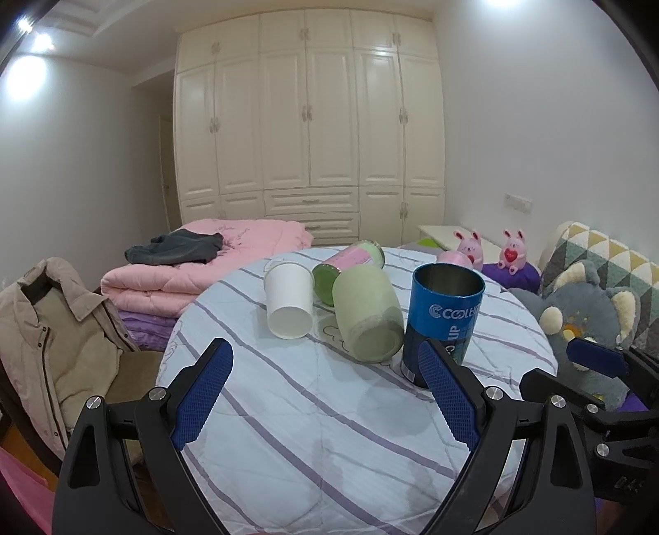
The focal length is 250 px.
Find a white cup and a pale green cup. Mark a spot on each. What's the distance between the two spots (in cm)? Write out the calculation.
White cup: pixel (288, 303), depth ≈ 27.7 cm
Pale green cup: pixel (368, 313), depth ≈ 23.7 cm
Difference in the image plane ≈ 8.1 cm
Depth difference = 27.7 - 23.7 = 4.0 cm
Distance = √(difference in the image plane² + depth difference²) = √(8.1² + 4.0²) = 9.0 cm
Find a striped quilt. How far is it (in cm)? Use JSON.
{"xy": [313, 428], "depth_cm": 17.6}
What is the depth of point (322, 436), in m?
0.17
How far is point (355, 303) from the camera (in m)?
0.26
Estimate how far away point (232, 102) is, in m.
1.66
